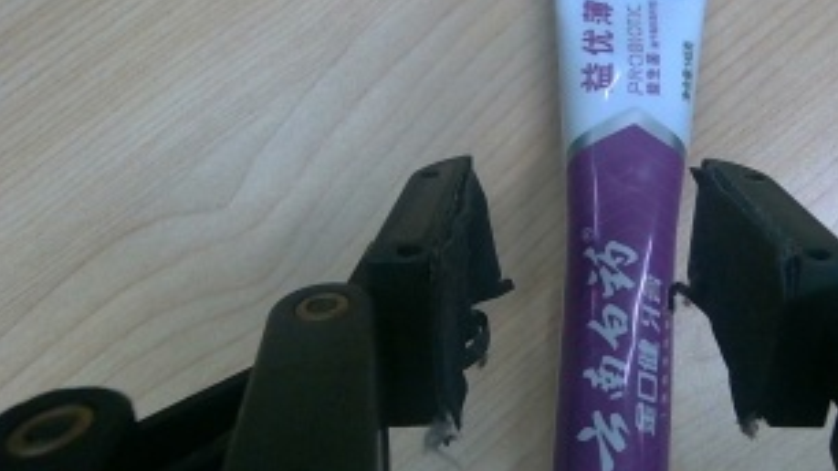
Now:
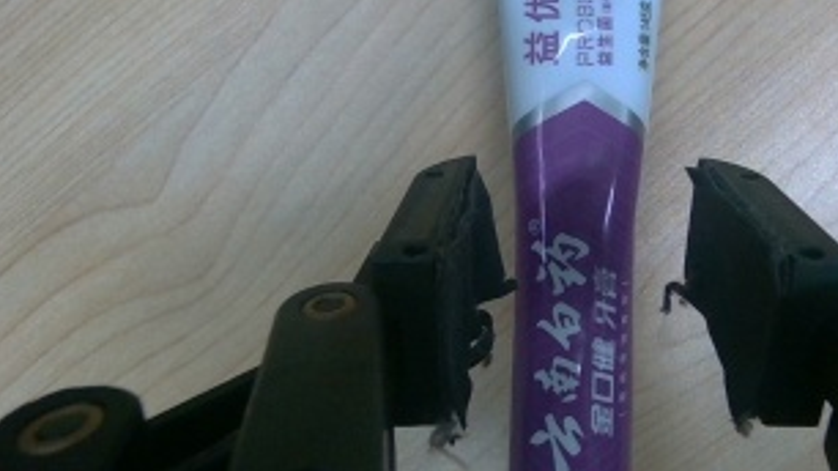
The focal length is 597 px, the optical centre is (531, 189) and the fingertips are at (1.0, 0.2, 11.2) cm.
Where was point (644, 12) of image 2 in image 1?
[687, 51]
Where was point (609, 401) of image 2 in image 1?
[652, 400]
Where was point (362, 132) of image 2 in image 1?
[424, 151]
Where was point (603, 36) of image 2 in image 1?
[651, 70]
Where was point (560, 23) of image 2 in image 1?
[613, 57]
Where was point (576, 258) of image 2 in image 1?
[625, 264]
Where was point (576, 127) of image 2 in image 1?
[626, 147]
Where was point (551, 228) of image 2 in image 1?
[603, 236]
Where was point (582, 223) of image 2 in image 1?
[631, 232]
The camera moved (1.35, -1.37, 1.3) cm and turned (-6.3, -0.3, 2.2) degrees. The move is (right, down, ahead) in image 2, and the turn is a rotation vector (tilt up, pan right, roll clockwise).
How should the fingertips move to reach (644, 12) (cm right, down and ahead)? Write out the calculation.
Same point in image 1: (687, 51)
Lens distortion: small
Corrected for the turn = (687, 51) rotated by (6.3, 0.3, -2.2) degrees = (689, -27)
Parallax in x = 689 - 644 = 45 px
Pixels from centre = 689 - 531 = 158 px
Depth = (focal length * move right - pixels from centre * move ahead) / parallax = (597 * 1.35 - 158 * 1.3) / 45 = (805.95 - 205.4) / 45 = 600.55 / 45 = 13.3 cm
Right of the camera = (x - centre x) * depth / focal length = (644 - 531) * 13.3 / 597 = 2.5 cm
Down from the camera = (y - centre y) * depth / focal length = (12 - 189) * 13.3 / 597 = -3.9 cm
From the fingertips = (right, down, depth) - fingertips = (2.5, -3.9, 13.3) - (1.0, 0.2, 11.2) = (1.5, -4.1, 2.1) cm
Is that point where the fingertips would close? no
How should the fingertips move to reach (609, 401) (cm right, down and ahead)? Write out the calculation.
Same point in image 1: (652, 400)
Lens distortion: small
Corrected for the turn = (652, 400) rotated by (6.3, 0.3, -2.2) degrees = (658, 324)
Parallax in y = 324 - 401 = -77 px
Pixels from centre = 324 - 189 = 135 px
Depth = (focal length * move down - pixels from centre * move ahead) / parallax = (597 * (-1.37) - 135 * 1.3) / (-77) = (-817.89 - 175.5) / (-77) = -993.39 / (-77) = 12.9 cm
Right of the camera = (x - centre x) * depth / focal length = (609 - 531) * 12.9 / 597 = 1.7 cm
Down from the camera = (y - centre y) * depth / focal length = (401 - 189) * 12.9 / 597 = 4.6 cm
From the fingertips = (right, down, depth) - fingertips = (1.7, 4.6, 12.9) - (1.0, 0.2, 11.2) = (0.7, 4.4, 1.7) cm
Is that point where the fingertips would close? no
